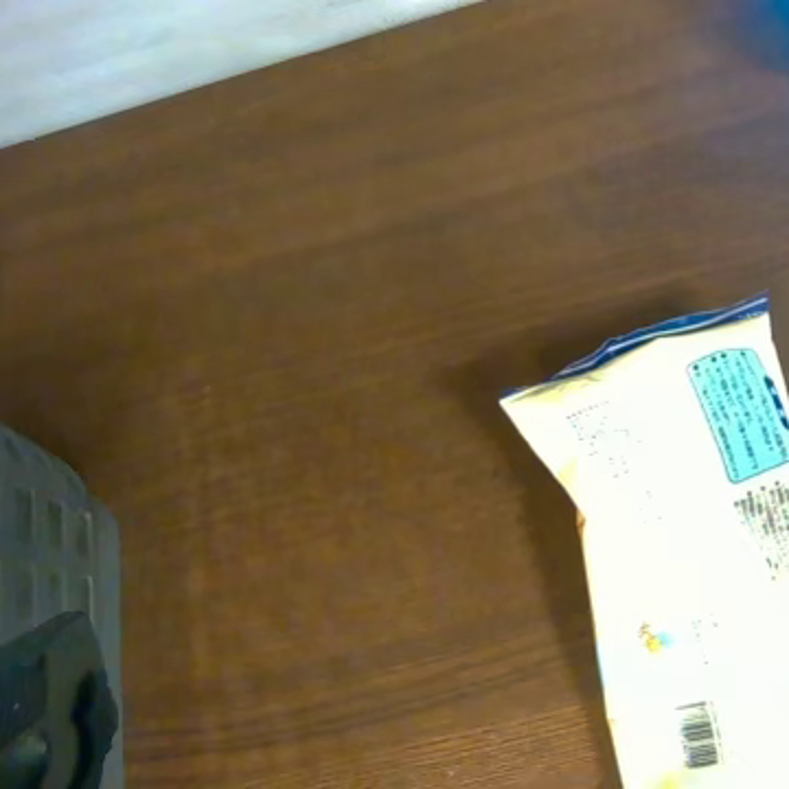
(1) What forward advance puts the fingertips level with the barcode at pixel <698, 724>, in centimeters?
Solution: 14.1 centimeters.
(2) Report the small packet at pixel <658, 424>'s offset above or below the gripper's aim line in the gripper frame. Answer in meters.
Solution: 0.082 meters down.
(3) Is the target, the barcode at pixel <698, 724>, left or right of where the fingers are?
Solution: Right.
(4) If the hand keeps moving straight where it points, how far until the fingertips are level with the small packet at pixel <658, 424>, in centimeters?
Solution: 21.5 centimeters.
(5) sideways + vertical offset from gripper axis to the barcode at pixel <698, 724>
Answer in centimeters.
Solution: 10.4 centimeters to the right, 18.9 centimeters down.
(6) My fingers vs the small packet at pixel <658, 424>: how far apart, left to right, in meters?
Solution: 0.092 meters to the right.
